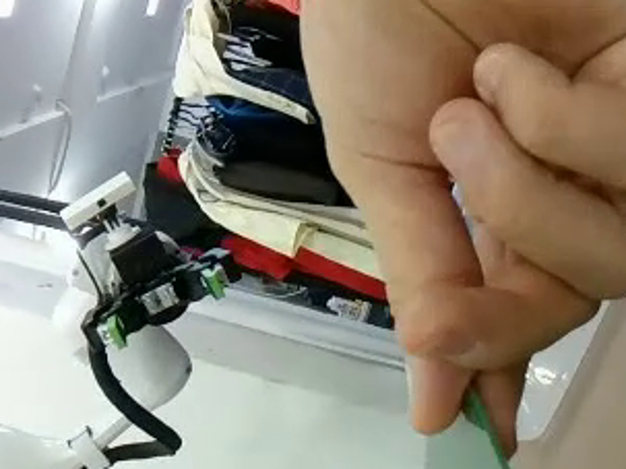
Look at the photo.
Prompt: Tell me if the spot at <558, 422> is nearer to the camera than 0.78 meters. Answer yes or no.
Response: Yes

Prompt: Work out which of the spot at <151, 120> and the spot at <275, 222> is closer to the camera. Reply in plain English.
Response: Should be the spot at <275, 222>.

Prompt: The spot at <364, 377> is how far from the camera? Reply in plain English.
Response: 1.99 meters, roughly.

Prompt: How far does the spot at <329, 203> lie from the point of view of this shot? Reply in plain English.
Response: The spot at <329, 203> sits about 1.83 meters away.

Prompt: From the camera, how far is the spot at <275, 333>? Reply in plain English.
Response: Maybe 2.09 meters.

